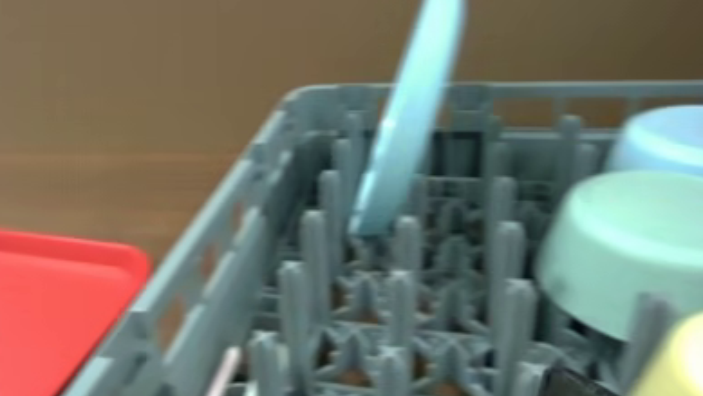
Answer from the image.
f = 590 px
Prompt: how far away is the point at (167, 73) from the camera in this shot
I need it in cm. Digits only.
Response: 61.4

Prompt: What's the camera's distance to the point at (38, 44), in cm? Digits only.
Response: 61.1

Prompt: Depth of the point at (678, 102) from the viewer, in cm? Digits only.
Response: 47.7

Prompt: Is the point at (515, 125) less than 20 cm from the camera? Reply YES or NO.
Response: NO

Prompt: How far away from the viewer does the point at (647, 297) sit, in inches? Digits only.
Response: 10.8

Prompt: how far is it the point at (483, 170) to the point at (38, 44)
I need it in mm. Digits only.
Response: 494

